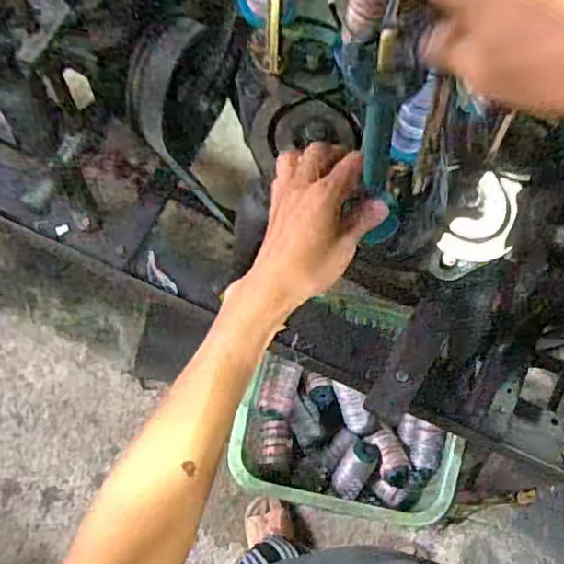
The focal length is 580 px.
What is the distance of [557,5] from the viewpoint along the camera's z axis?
9.27 inches

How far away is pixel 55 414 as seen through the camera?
1262 millimetres

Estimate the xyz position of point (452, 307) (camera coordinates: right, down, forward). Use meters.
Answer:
(0.180, 0.028, 0.594)

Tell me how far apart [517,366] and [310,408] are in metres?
0.439

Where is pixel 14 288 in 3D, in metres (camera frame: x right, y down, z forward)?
(-0.548, 0.042, 1.394)

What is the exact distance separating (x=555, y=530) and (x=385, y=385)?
0.775 metres

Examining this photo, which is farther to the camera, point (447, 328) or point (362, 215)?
point (447, 328)

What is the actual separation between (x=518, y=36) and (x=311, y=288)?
0.662 ft

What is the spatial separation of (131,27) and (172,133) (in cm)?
8.8

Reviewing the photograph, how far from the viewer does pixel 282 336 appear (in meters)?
0.662

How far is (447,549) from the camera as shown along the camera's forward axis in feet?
3.560

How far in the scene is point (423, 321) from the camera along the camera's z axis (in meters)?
0.607

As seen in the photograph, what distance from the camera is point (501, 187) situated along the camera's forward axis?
0.526 m

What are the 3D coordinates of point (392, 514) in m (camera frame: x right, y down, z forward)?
(0.168, 0.355, 0.813)

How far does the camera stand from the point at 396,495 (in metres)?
0.901

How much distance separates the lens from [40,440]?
4.071 ft

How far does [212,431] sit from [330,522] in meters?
0.895

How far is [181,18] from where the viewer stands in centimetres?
64.9

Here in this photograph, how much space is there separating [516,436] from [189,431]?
0.403m
